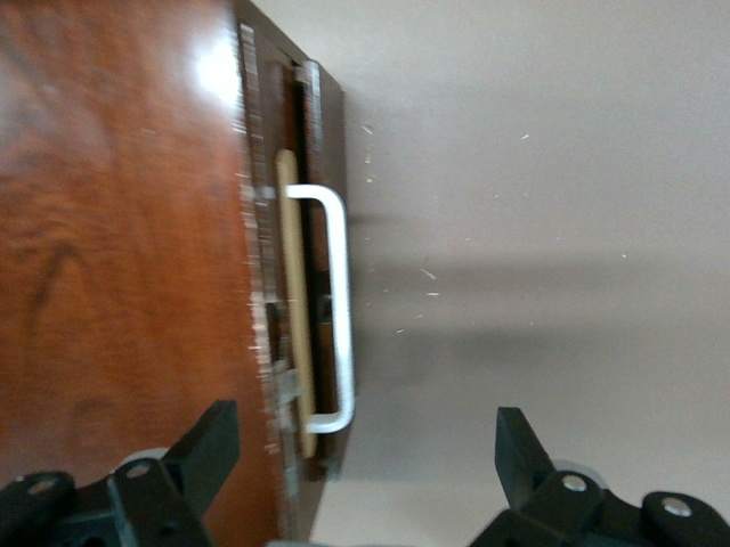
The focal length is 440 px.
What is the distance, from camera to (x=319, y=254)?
0.281 m

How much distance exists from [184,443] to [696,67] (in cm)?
45.2

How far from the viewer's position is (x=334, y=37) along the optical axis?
1.248ft

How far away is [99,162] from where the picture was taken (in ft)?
0.705

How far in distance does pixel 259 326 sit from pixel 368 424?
283 millimetres

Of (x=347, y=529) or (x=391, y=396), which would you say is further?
(x=347, y=529)

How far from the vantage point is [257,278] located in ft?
0.737

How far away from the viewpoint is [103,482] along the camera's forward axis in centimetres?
11.6

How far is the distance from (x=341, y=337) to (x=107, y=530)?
0.184 meters

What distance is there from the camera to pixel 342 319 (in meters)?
0.277

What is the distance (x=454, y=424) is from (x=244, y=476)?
0.880ft

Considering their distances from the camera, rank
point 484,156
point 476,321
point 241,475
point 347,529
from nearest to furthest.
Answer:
point 241,475 < point 484,156 < point 476,321 < point 347,529

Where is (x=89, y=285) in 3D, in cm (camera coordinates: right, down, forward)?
(-14.8, 0.4, 23.3)

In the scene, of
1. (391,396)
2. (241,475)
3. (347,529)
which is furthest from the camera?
(347,529)

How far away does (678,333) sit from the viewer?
41.6cm

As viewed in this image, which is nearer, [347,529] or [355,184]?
[355,184]

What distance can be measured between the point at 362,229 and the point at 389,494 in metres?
0.300

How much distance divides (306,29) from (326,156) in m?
0.152

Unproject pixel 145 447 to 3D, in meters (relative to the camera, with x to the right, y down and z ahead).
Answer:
(-0.130, 0.099, 0.256)

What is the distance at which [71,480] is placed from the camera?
0.350ft

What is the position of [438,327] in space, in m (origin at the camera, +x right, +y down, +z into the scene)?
(0.069, 0.049, 0.438)

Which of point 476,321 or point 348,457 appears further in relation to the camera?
point 348,457

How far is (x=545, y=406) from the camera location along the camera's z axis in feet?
1.473
